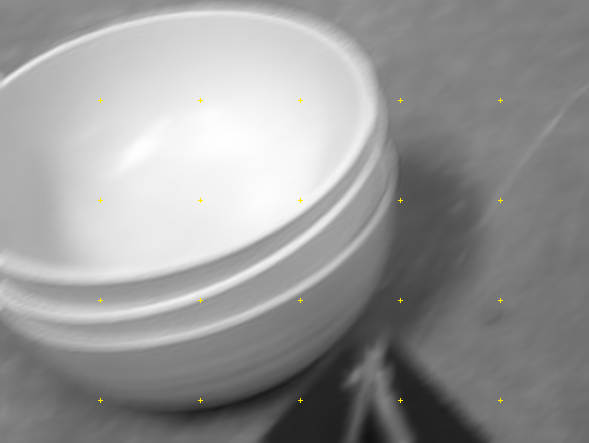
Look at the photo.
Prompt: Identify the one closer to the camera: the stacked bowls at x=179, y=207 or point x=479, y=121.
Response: The stacked bowls at x=179, y=207

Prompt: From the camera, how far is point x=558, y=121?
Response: 394 millimeters

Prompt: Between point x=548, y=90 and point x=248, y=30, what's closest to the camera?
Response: Point x=248, y=30

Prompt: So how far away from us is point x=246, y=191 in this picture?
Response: 352 millimeters

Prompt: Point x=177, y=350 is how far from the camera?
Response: 254 millimeters

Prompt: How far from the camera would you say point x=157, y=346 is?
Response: 251 millimeters

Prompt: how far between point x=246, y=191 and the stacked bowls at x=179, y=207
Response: 27 millimeters

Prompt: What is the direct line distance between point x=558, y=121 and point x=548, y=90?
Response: 29 millimeters

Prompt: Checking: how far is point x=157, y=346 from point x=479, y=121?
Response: 216 millimeters

